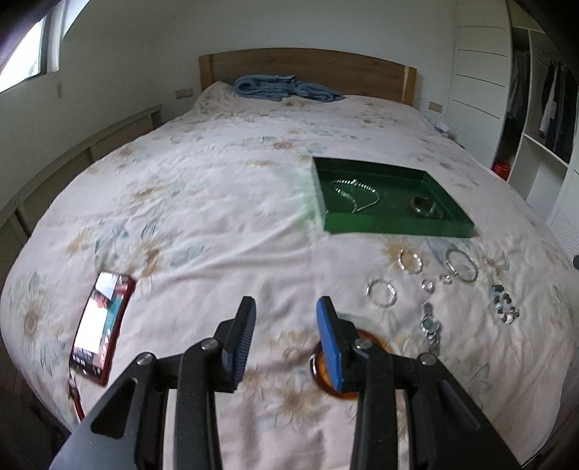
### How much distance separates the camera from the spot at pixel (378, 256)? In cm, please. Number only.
28.9

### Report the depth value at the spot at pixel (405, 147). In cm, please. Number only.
70.2

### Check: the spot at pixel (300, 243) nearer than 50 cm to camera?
yes

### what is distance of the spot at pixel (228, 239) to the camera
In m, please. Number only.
0.311

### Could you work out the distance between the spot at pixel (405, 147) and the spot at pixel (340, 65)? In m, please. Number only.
1.249

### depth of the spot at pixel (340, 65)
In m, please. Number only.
1.335

